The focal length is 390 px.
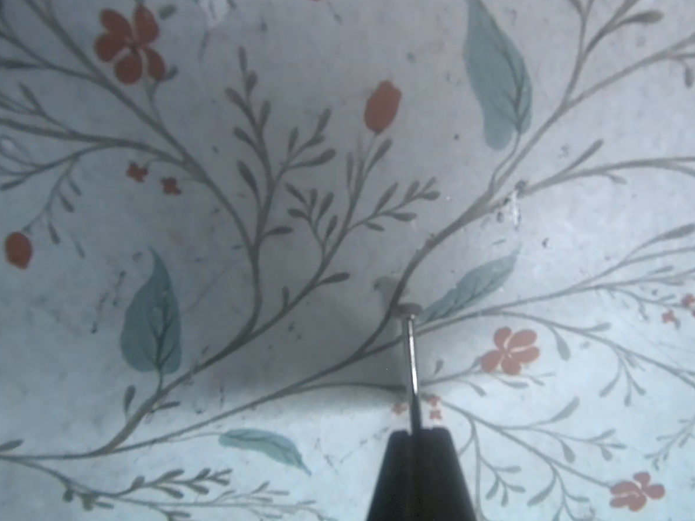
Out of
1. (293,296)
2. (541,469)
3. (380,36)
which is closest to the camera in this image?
(380,36)

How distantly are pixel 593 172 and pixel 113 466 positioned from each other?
0.472 ft

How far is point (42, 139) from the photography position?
0.086 meters

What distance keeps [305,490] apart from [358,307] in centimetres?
6.2

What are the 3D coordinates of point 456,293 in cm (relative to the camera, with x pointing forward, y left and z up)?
(9.4, -2.7, -0.7)

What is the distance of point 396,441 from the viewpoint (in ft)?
0.298

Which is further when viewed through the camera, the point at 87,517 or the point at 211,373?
the point at 87,517

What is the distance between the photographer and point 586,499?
123 mm

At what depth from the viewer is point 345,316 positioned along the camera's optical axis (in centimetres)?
9.9

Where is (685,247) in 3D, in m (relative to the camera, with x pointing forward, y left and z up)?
(0.084, -0.082, 0.003)

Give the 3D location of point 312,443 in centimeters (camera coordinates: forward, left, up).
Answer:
(11.8, 0.9, -4.7)

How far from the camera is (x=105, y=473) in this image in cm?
12.7

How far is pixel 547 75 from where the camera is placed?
0.071 metres

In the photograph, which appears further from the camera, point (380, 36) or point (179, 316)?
point (179, 316)

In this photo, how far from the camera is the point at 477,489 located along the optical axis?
0.123m

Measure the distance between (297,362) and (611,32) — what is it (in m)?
0.099

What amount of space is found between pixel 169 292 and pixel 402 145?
0.062 metres

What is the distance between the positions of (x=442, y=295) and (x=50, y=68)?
3.50 inches

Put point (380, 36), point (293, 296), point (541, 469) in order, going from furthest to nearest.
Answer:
point (541, 469) → point (293, 296) → point (380, 36)

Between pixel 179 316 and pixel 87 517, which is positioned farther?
pixel 87 517

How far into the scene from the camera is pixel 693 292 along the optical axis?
0.089 metres

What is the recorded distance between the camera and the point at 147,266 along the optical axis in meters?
0.097

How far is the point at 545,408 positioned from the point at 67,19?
0.136m
